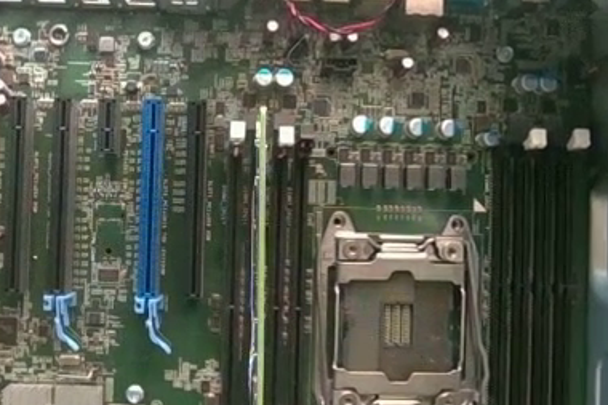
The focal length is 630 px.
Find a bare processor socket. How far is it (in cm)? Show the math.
Position in the image: (397, 317)
Opposite edges: (315, 321), (469, 326)
Size in the image = √((469 - 315)² + (326 - 321)²) = 154 px
Actual size ≈ 7.1 cm
Depth = focal length × actual size / size in the image = 630 × 7.1 / 154 = 29.0 cm
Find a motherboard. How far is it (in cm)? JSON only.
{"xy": [103, 239], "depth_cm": 29.6}
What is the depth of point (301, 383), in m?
0.29
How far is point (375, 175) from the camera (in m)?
0.29
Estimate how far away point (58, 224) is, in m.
0.29
